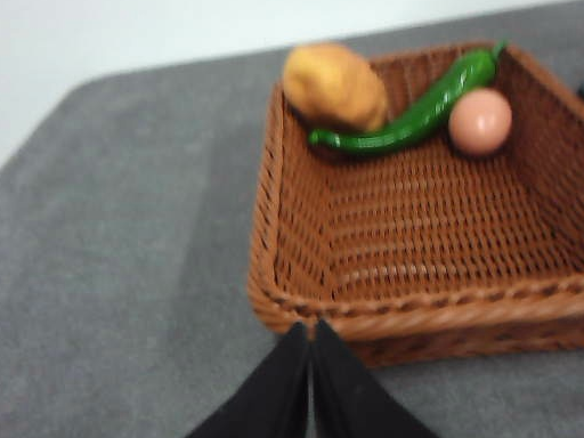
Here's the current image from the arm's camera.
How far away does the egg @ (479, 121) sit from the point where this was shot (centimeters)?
About 34.6cm from the camera.
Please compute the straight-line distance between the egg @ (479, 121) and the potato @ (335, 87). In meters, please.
Somewhere around 0.100m.
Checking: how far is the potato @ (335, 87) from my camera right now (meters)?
I'd estimate 0.352m.
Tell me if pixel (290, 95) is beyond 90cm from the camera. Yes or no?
no
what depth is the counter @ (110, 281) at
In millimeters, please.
Roughly 341mm.
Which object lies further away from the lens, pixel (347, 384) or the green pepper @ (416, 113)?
That would be the green pepper @ (416, 113).
